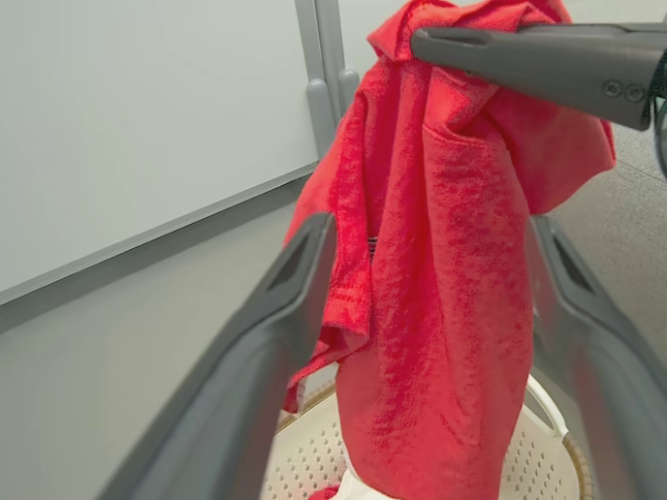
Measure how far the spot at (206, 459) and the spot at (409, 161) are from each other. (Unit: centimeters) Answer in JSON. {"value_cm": 12}
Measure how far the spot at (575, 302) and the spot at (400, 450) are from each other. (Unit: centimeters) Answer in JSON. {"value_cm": 15}
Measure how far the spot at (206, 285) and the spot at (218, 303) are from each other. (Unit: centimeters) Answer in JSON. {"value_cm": 5}
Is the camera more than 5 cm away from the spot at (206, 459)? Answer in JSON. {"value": true}
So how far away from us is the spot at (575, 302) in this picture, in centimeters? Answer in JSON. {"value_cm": 8}
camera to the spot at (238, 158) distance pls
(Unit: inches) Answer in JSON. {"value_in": 33}
